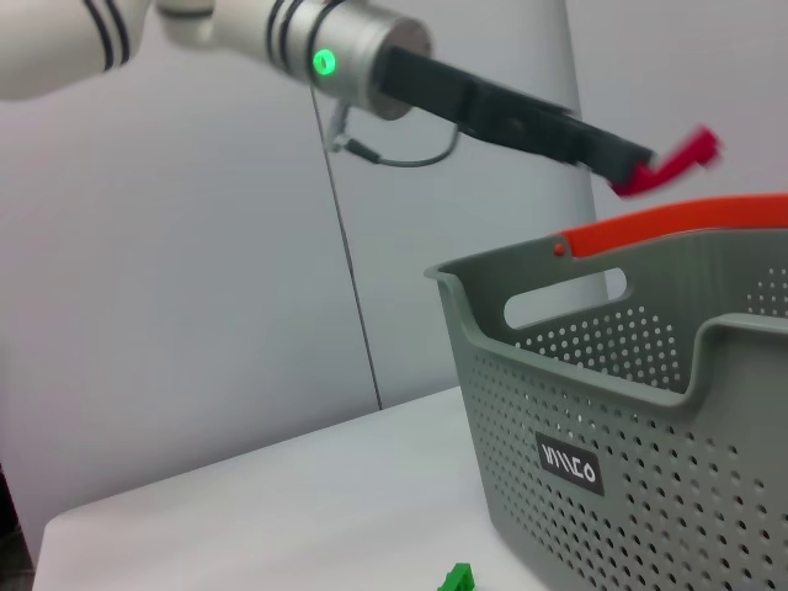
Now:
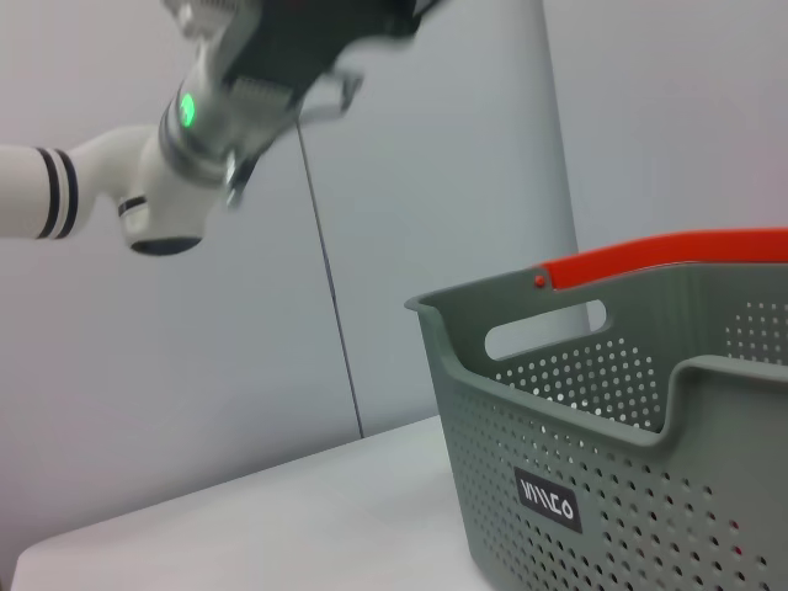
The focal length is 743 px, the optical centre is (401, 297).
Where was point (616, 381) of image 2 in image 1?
[636, 349]
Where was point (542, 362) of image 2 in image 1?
[561, 331]
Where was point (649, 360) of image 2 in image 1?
[669, 328]
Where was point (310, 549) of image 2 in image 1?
[332, 517]
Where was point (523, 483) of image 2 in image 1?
[545, 447]
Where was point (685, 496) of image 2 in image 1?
[709, 456]
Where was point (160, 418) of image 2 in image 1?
[182, 390]
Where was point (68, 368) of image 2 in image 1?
[90, 342]
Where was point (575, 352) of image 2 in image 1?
[595, 321]
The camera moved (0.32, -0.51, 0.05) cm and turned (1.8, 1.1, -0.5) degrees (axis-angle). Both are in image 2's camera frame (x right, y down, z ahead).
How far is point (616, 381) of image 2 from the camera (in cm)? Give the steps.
In image 1: (636, 349)
Lens distortion: small
With the camera's turn undone = (636, 349) rotated by (-1.8, -1.1, 0.5) degrees = (620, 374)
Disparity in y = 374 − 381 = -7 px, too small to triangulate
Depth by eye ≈ 60.8 cm
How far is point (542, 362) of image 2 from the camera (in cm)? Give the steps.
In image 1: (561, 331)
Lens distortion: small
With the camera's turn undone = (561, 331) rotated by (-1.8, -1.1, 0.5) degrees = (546, 356)
Disparity in y = 356 − 362 = -6 px, too small to triangulate
Depth by eye ≈ 58.8 cm
